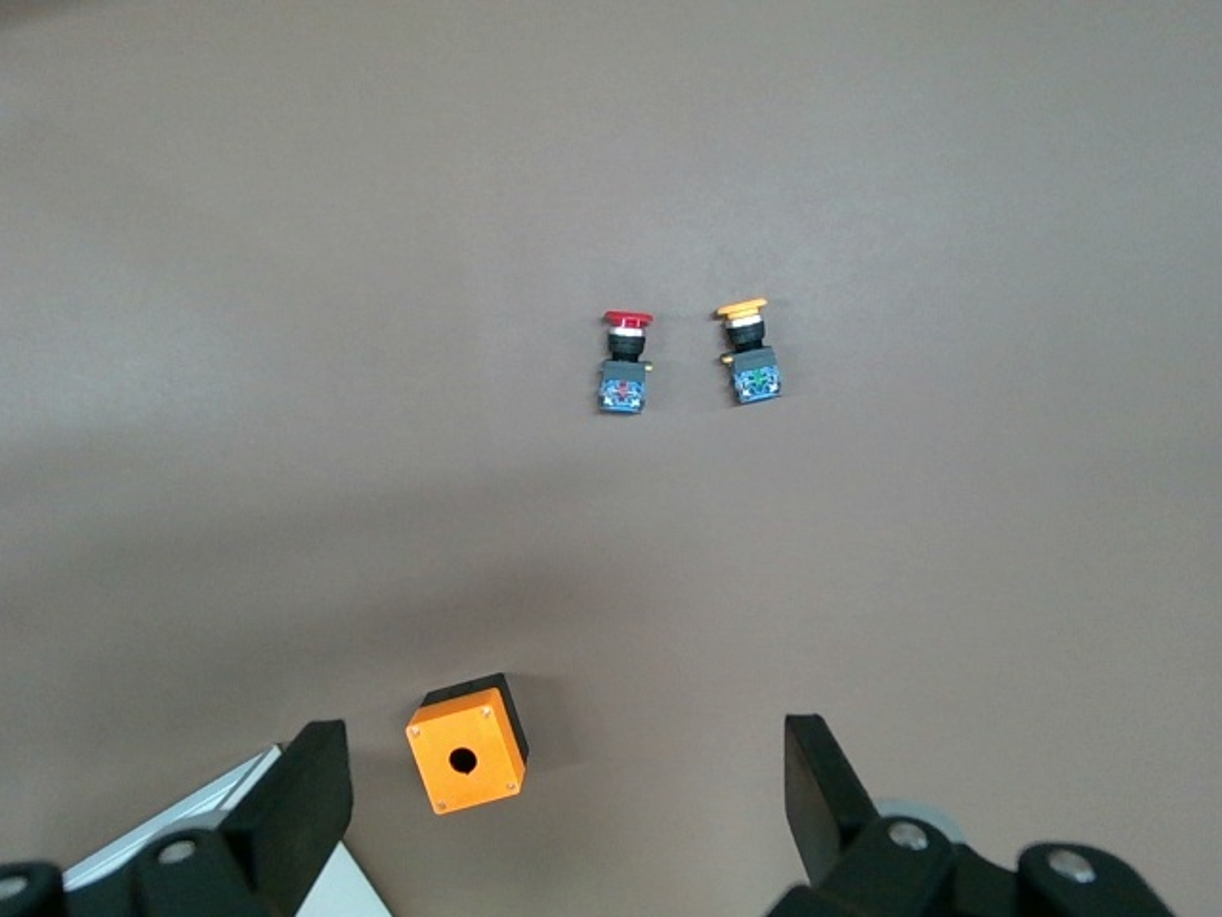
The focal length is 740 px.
The orange box near (x=464, y=734) is approximately 0.082 m in width.
